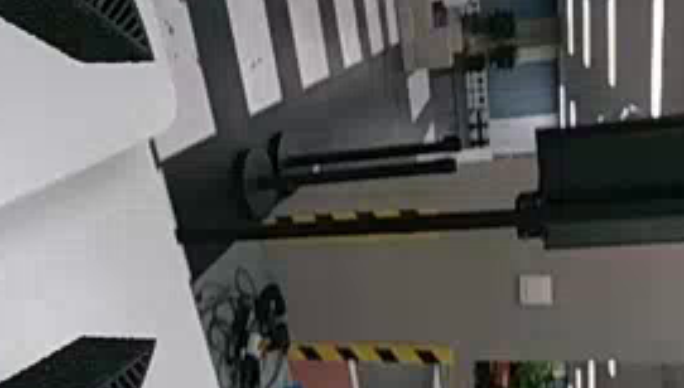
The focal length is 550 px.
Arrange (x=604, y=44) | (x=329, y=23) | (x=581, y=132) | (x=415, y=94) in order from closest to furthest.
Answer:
1. (x=581, y=132)
2. (x=329, y=23)
3. (x=415, y=94)
4. (x=604, y=44)

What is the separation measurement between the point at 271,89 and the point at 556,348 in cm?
176.3

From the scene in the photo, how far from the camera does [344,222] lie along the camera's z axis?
150.1 centimetres

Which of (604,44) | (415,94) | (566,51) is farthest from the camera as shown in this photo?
(566,51)

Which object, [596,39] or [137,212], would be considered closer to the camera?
[137,212]

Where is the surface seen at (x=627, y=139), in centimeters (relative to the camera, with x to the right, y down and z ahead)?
(71.3, -13.6, 135.9)

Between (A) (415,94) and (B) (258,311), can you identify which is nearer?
(B) (258,311)

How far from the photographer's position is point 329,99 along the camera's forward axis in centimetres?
361.5

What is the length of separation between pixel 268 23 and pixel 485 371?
9.945 meters

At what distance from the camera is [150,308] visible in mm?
597

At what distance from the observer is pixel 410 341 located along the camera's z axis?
8.003ft

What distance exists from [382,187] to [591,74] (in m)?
7.823

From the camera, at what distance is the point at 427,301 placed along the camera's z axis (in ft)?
7.795

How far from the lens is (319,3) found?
349.6 cm

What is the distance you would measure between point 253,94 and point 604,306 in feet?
5.750

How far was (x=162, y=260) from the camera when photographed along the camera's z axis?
0.624 m

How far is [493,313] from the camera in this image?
231.0cm

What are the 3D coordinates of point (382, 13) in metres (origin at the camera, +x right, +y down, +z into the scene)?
(0.397, -1.771, 5.377)

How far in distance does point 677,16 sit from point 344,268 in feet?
14.513

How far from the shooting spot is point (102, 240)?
0.534 m

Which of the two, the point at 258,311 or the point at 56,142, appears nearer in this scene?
the point at 56,142

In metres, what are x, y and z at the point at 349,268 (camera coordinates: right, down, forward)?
(0.034, 0.331, 2.440)

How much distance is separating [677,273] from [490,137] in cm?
1321.1
